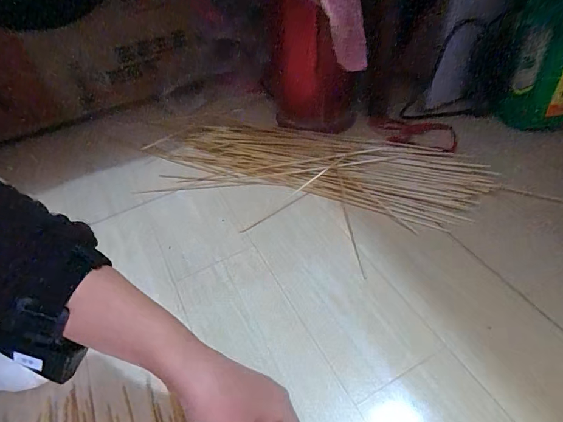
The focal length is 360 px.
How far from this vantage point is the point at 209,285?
1.543 feet

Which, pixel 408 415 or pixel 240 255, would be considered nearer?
pixel 408 415

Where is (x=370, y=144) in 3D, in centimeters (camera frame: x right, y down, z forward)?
(14.6, -10.9, 60.0)

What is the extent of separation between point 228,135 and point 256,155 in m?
0.074

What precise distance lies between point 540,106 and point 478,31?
165 mm

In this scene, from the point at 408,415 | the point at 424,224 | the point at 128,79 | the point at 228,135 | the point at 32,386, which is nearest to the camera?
the point at 408,415

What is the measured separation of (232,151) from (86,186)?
0.254m

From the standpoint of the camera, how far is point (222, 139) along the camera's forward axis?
2.137 feet

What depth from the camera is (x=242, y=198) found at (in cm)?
57.7

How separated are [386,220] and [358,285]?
0.398 ft

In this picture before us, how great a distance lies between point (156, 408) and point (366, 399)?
213 mm

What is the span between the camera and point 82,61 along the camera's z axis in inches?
27.16

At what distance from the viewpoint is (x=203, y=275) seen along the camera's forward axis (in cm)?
48.1

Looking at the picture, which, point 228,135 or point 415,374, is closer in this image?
point 415,374

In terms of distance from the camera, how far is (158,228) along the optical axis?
0.543m

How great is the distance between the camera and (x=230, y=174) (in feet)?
2.000

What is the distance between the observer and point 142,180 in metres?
0.616

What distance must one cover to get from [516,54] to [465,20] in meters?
0.111

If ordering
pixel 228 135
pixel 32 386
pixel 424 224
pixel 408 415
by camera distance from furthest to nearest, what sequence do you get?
pixel 228 135
pixel 424 224
pixel 32 386
pixel 408 415

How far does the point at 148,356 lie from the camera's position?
0.268 m

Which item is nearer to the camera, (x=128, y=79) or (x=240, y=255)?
(x=240, y=255)

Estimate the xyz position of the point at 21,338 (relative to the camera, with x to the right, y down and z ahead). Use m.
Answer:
(-0.206, 0.101, 0.289)

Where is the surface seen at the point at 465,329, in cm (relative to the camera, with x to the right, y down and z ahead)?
(20.6, 13.3, 40.9)
